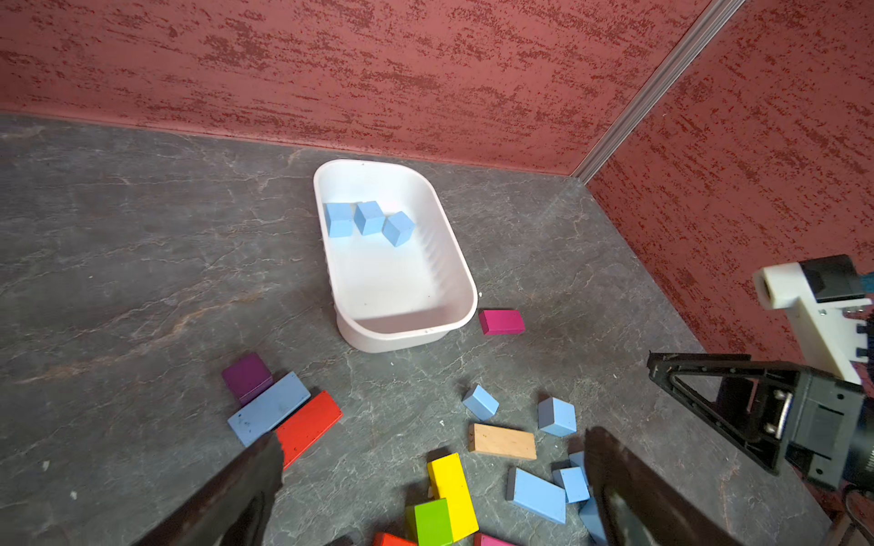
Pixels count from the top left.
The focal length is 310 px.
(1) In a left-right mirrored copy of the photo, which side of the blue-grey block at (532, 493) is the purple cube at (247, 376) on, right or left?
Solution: right
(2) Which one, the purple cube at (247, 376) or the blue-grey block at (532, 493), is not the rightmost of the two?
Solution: the purple cube
